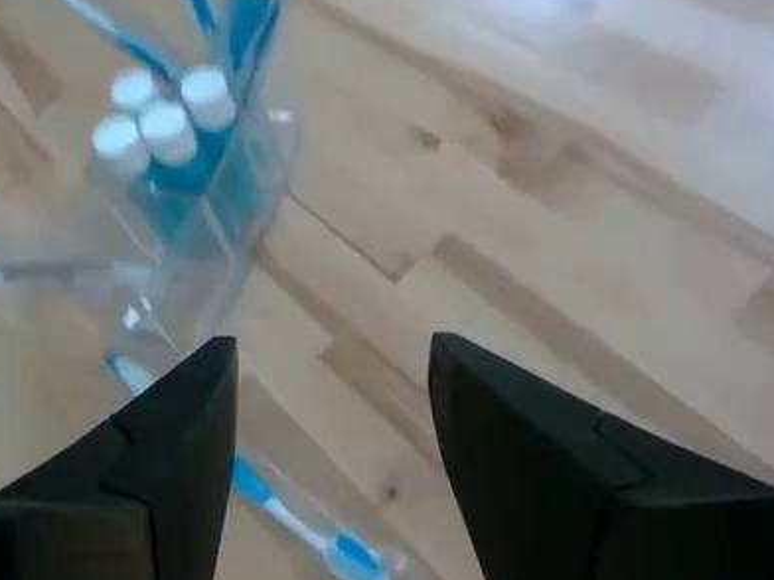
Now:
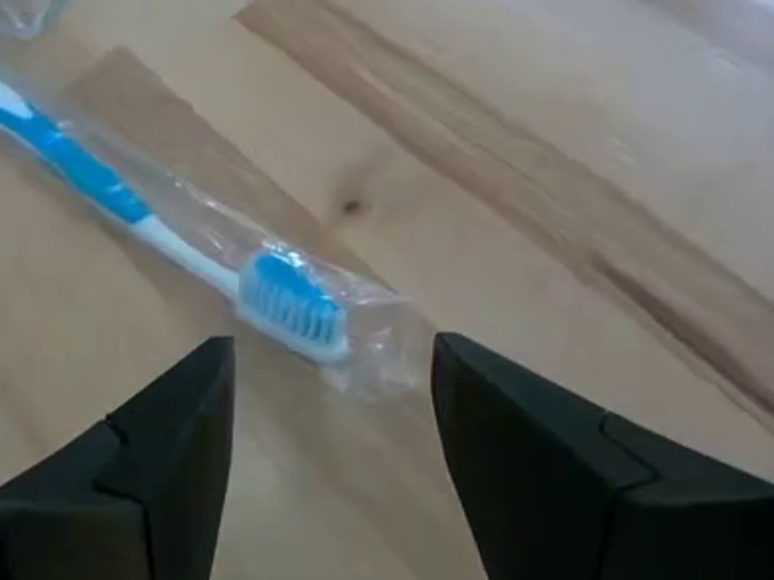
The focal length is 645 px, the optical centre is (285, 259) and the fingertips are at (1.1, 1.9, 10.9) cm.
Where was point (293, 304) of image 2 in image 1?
[359, 567]
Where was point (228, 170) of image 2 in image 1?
[317, 468]
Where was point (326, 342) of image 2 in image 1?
out of view
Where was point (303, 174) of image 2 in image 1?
[361, 468]
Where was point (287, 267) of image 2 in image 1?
[355, 543]
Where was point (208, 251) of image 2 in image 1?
[308, 524]
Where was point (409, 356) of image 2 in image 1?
out of view
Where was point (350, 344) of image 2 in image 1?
out of view
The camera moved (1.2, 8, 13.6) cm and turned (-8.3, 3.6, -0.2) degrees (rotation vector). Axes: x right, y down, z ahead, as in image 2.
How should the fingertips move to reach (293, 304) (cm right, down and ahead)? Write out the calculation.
Same point in image 1: (359, 567)
Lens distortion: small
Without the rotation = (359, 567) rotated by (8.3, -3.6, 0.2) degrees = (314, 458)
Shift in y = 458 - 304 = 154 px
Pixels from centre = 458 - 259 = 199 px
Depth = (focal length * move down - pixels from centre * move ahead) / shift = (645 * 8 - 199 * 13.6) / 154 = (5160 - 2706.4) / 154 = 2453.6 / 154 = 15.9 cm
Right of the camera = (x - centre x) * depth / focal length = (293 - 285) * 15.9 / 645 = 0.2 cm
Down from the camera = (y - centre y) * depth / focal length = (304 - 259) * 15.9 / 645 = 1.1 cm
From the fingertips = (right, down, depth) - fingertips = (0.2, 1.1, 15.9) - (1.1, 1.9, 10.9) = (-0.9, -0.8, 5.0) cm
Is that point where the fingertips would close? no
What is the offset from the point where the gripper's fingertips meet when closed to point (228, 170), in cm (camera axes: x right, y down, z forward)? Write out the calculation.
Same point in image 1: (317, 468)
Lens distortion: small
Without the rotation = (317, 468) rotated by (8.3, -3.6, 0.2) degrees = (275, 369)
Shift in y = 369 - 170 = 199 px
Pixels from centre = 369 - 259 = 110 px
Depth = (focal length * move down - pixels from centre * move ahead) / shift = (645 * 8 - 110 * 13.6) / 199 = (5160 - 1496) / 199 = 3664 / 199 = 18.4 cm
Right of the camera = (x - centre x) * depth / focal length = (228 - 285) * 18.4 / 645 = -1.6 cm
Down from the camera = (y - centre y) * depth / focal length = (170 - 259) * 18.4 / 645 = -2.5 cm
From the fingertips = (right, down, depth) - fingertips = (-1.6, -2.5, 18.4) - (1.1, 1.9, 10.9) = (-2.7, -4.4, 7.5) cm
Is that point where the fingertips would close? no
